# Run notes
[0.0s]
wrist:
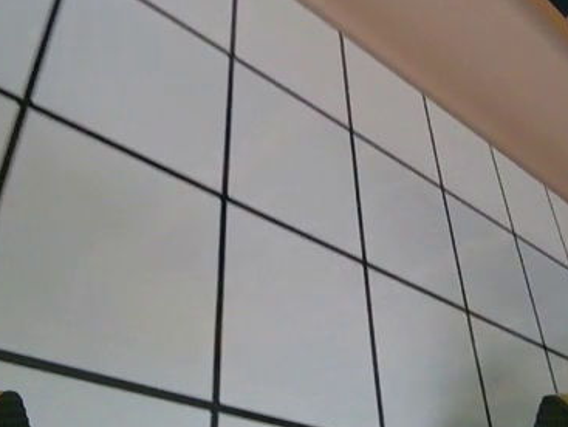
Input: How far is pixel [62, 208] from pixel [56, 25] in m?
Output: 0.092 meters.
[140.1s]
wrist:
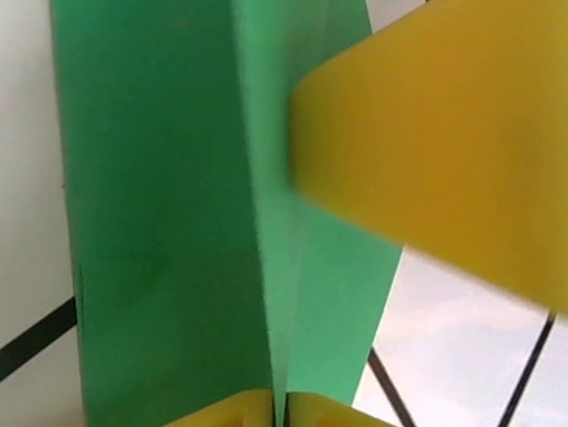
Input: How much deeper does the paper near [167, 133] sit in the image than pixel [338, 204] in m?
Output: 0.041 meters.
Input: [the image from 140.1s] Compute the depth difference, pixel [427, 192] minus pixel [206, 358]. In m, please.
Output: -0.048 meters.
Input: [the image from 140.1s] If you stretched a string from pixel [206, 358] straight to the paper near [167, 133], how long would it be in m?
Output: 0.042 meters.
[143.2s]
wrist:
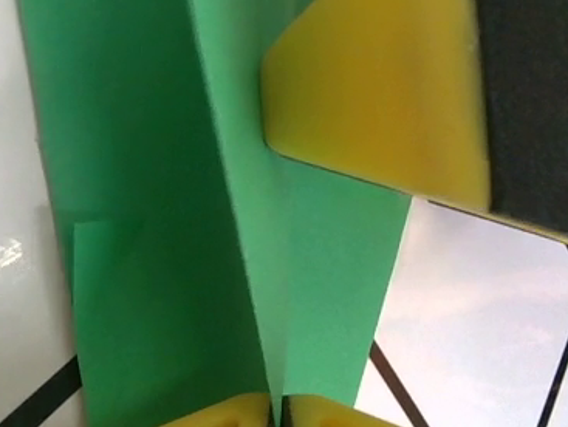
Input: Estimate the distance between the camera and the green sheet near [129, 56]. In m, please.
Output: 0.100 meters.
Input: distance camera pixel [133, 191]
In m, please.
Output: 0.096 meters.
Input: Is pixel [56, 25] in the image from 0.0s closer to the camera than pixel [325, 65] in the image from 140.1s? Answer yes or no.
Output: No.
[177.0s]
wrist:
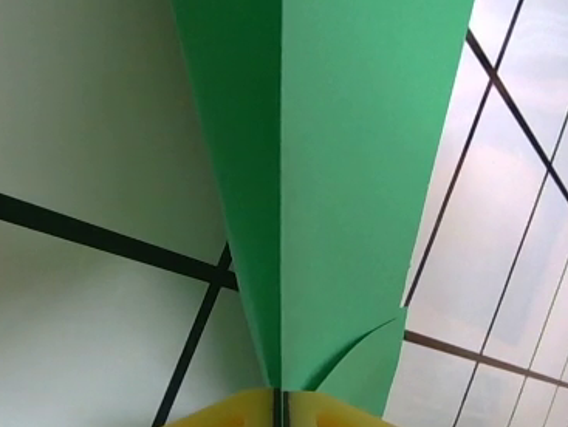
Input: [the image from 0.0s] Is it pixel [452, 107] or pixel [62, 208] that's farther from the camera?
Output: Pixel [452, 107].
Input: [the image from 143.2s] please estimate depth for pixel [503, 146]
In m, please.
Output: 0.057 meters.
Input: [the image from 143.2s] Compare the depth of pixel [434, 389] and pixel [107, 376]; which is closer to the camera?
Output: Pixel [107, 376].
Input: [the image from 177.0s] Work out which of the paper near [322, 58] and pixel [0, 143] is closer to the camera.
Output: Pixel [0, 143].
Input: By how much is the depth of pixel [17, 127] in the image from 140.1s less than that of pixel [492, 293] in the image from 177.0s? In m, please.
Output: 0.190 meters.
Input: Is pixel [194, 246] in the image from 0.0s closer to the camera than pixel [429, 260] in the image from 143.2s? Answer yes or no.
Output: No.
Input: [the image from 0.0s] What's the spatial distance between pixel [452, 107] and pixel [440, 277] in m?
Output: 0.227 meters.
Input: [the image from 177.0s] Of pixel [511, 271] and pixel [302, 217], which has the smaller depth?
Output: Pixel [302, 217].
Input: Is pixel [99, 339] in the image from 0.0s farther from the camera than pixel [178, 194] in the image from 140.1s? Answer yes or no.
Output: Yes.
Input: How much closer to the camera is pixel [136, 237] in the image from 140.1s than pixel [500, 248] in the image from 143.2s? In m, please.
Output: 0.068 meters.
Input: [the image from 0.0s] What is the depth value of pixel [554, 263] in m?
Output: 0.551 meters.
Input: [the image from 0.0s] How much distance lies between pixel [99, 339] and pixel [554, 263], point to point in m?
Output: 0.453 meters.
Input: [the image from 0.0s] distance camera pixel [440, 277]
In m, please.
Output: 0.402 meters.
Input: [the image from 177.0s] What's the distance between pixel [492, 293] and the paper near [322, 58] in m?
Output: 0.205 meters.
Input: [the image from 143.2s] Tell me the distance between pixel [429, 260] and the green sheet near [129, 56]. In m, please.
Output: 0.087 meters.
